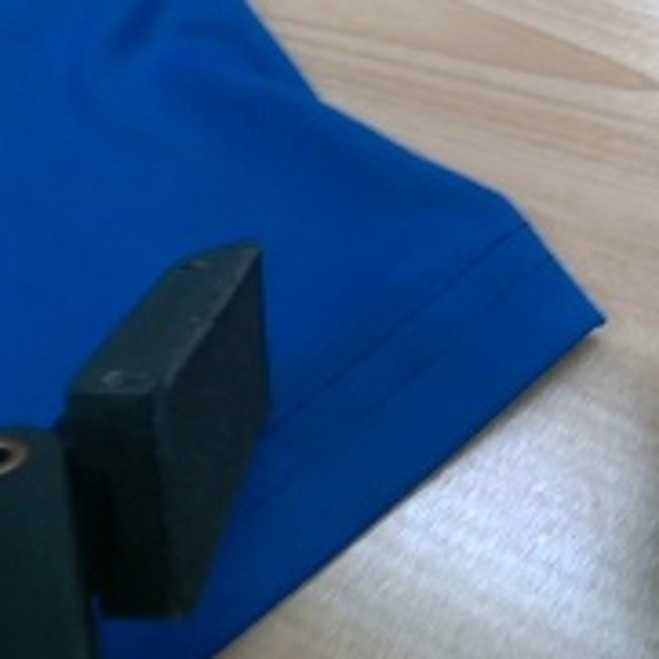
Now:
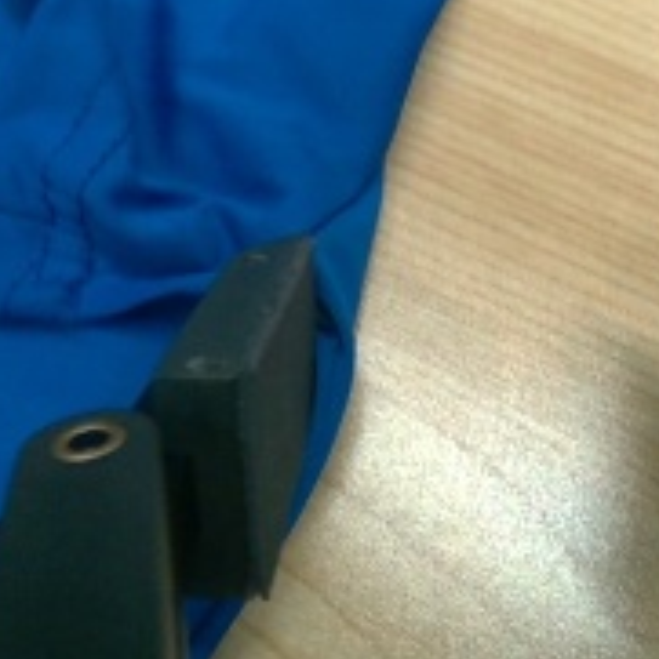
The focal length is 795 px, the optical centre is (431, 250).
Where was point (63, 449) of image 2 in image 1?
on the gripper
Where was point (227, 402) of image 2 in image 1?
on the gripper
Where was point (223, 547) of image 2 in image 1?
on the gripper
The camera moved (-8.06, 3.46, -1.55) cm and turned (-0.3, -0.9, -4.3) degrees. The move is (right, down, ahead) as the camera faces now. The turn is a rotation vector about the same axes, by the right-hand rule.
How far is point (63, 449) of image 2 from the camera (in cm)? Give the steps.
Same point in image 1: it moves with the camera, so can't triangulate
Depth by eye ~ 6.4 cm
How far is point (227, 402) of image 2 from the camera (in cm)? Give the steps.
Same point in image 1: it moves with the camera, so can't triangulate
Depth by eye ~ 6.6 cm
